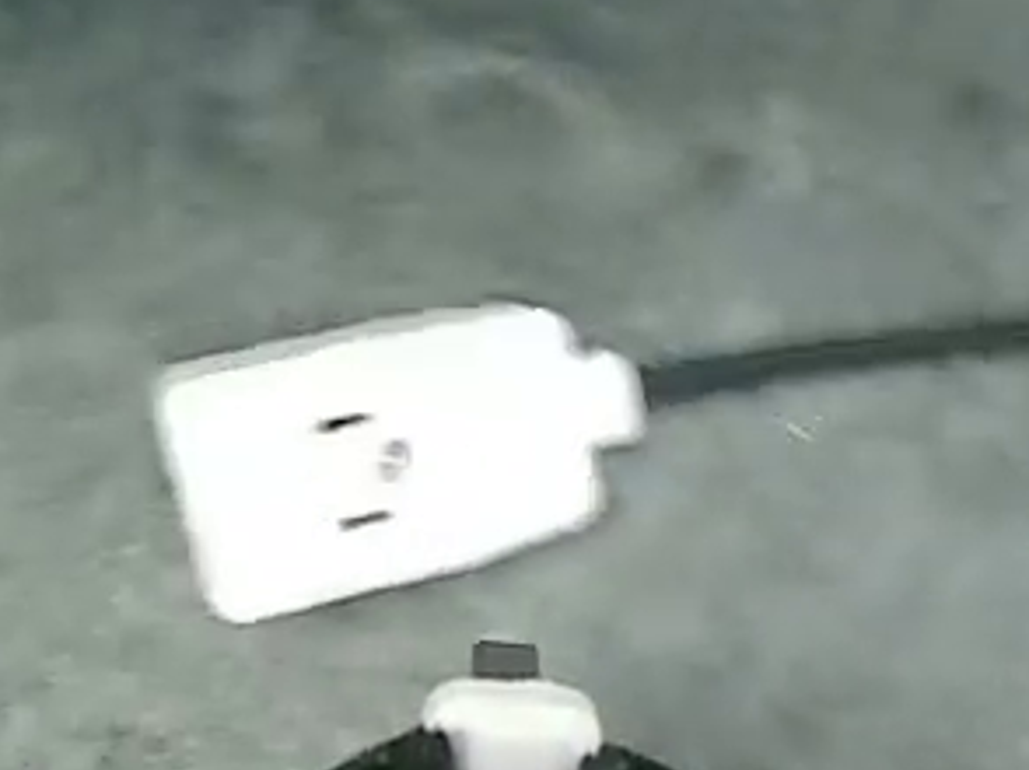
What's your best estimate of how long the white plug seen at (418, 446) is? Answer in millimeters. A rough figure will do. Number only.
61

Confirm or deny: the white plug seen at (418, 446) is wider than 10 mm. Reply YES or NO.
YES

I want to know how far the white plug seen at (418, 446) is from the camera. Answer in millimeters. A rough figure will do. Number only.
184

